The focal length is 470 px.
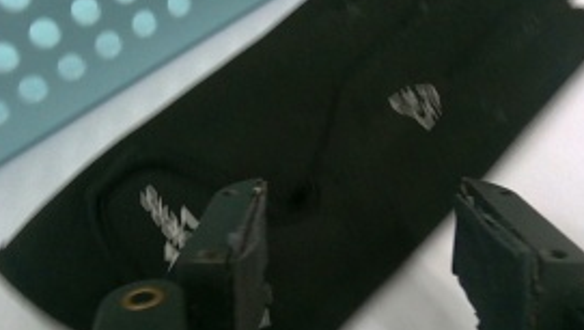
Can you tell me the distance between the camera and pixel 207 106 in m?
0.154

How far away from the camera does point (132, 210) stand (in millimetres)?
137

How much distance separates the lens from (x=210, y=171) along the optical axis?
137mm

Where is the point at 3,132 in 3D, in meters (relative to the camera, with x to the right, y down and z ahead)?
(-0.103, -0.011, 0.175)

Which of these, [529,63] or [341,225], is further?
[529,63]

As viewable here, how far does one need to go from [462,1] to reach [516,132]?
52 mm

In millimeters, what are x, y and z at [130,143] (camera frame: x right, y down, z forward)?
(-50, -7, 150)

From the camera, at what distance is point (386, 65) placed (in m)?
0.153

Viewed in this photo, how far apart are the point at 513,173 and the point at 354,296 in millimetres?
66

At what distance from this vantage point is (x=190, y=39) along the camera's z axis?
0.198 m

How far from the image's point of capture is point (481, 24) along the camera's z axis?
0.161 metres

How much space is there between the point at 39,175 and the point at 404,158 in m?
0.132

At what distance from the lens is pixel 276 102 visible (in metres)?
0.153

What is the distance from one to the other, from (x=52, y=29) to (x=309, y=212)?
0.106 meters

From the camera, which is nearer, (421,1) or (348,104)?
(348,104)

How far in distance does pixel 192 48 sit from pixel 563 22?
0.470 ft

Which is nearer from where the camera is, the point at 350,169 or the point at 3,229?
the point at 350,169

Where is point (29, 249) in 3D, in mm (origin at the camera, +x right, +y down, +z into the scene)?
(-74, 24, 136)

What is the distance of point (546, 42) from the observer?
0.160 m

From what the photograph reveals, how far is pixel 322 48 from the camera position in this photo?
0.163 metres

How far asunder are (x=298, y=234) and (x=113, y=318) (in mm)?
66
